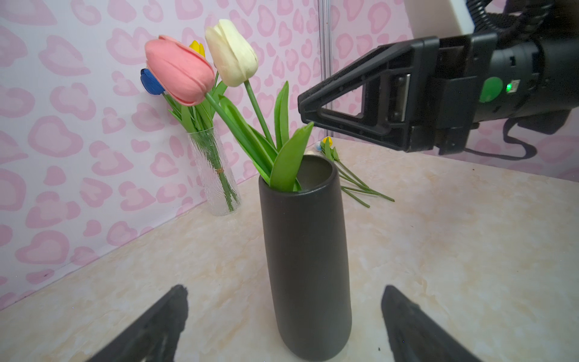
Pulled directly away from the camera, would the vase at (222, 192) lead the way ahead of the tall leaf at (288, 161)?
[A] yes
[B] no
[A]
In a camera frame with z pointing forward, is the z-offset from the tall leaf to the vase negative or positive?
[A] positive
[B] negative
[A]
